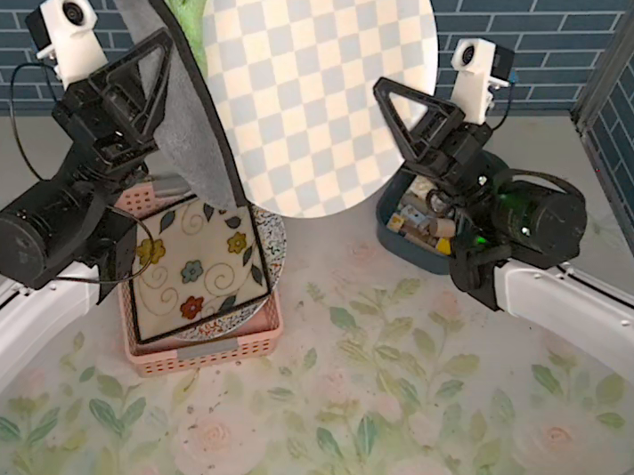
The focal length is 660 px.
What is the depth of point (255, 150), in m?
0.541
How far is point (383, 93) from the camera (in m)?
0.589
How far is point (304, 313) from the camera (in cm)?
96.8
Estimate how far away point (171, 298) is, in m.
0.953
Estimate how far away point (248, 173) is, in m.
0.536
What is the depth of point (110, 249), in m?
0.574
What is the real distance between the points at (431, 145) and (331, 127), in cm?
9.7
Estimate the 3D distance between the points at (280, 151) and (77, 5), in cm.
19.9
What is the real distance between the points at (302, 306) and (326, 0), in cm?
55.8
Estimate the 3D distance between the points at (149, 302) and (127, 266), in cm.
36.7
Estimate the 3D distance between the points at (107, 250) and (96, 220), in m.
0.084
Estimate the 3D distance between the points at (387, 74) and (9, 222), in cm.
34.6
